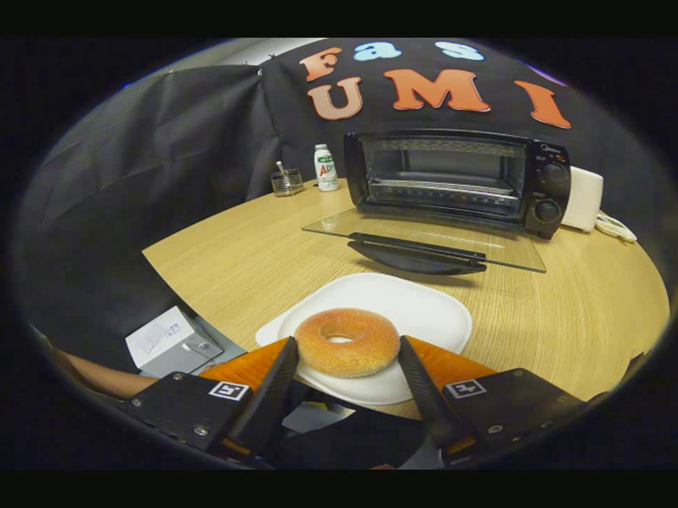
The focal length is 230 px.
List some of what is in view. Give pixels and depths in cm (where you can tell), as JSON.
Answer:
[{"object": "table", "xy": [229, 261], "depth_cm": 34.5}, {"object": "white plate", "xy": [417, 310], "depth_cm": 18.4}, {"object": "toaster oven", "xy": [455, 180]}, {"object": "doughnut", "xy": [347, 341]}]

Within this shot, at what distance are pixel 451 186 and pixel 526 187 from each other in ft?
0.389

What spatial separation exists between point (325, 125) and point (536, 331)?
52.16 inches

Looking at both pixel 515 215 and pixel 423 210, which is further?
pixel 423 210

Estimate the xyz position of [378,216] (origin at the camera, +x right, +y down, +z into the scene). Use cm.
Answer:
(7.0, -7.7, 40.0)

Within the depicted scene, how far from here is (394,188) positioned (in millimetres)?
365

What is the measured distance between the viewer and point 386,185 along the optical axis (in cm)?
36.9

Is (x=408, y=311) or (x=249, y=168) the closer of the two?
(x=408, y=311)

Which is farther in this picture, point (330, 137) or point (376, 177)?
point (330, 137)

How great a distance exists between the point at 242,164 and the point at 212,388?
4.624 feet

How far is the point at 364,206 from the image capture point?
1.334 feet

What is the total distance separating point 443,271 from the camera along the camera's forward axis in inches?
7.67

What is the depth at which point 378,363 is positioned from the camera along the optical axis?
0.117 metres

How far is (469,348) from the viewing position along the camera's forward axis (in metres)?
0.138

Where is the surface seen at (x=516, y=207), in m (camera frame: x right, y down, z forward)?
(0.247, -0.078, 0.248)

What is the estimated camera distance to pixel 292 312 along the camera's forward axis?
7.49 inches

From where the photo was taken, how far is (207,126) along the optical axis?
0.908m

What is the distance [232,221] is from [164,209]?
0.673 meters
